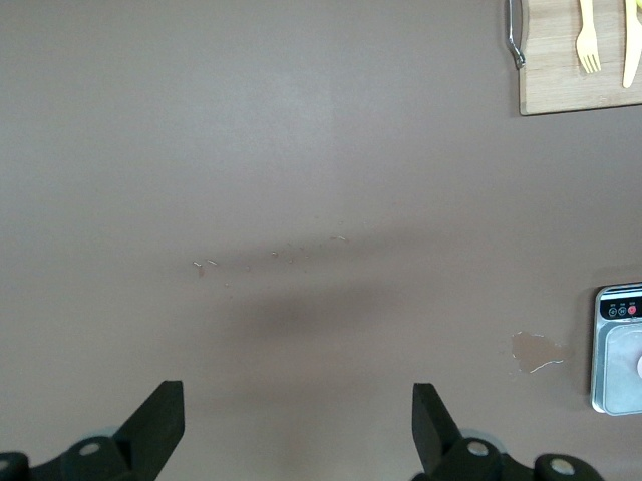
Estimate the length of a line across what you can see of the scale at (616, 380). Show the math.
Physical span ≈ 19.9 cm
Edge pixels: (616, 286), (616, 415)
Span in pixels = 415 - 286 = 129 px
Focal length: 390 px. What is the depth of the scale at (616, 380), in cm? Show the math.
Depth = focal length * physical span / span in pixels = 390 * 19.9 / 129 = 60.2 cm
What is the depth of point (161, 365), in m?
0.562
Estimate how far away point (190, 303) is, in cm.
54.7
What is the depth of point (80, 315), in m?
0.541
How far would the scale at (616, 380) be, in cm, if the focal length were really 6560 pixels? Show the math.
Depth = focal length * physical span / span in pixels = 6560 * 19.9 / 129 = 1012.0 cm
